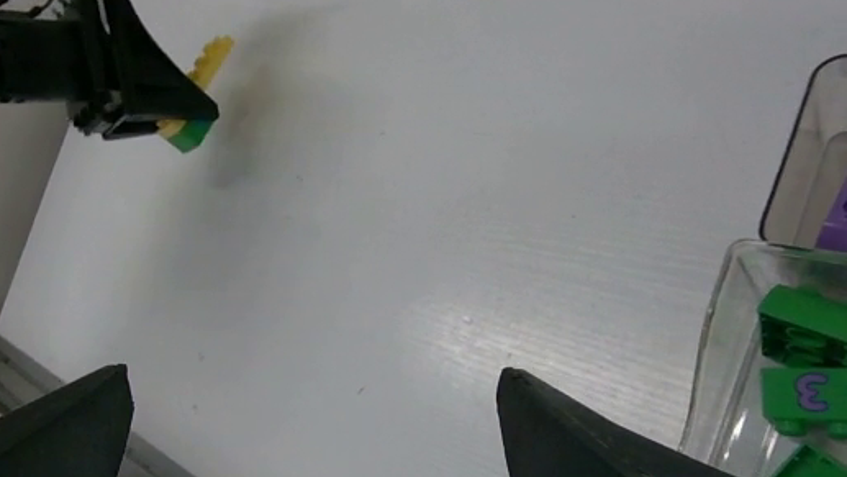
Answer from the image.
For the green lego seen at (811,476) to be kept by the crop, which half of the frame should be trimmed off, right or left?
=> Left
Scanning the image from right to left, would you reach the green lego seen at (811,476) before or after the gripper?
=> Before
